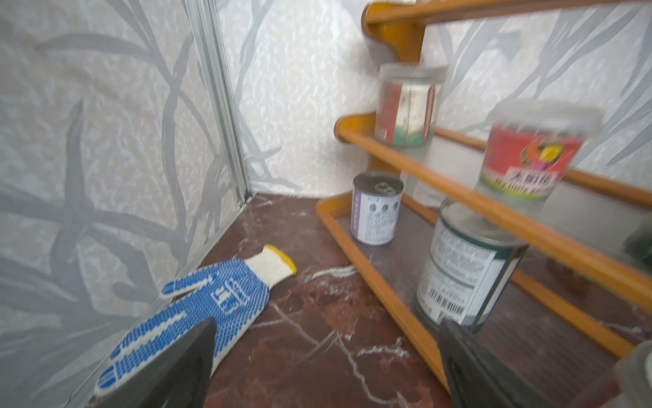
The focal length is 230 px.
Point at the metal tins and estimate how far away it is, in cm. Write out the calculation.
Location: (377, 208)
Edge pixels: (374, 245), (379, 171)
Apparent size = √((379 - 374)² + (245 - 171)²) = 74 px
True size ≈ 11.0 cm
Depth = focal length · true size / apparent size = 230 · 11.0 / 74 = 34.2 cm
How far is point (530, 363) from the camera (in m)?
0.232
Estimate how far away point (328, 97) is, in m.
0.440
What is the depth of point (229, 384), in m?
0.223
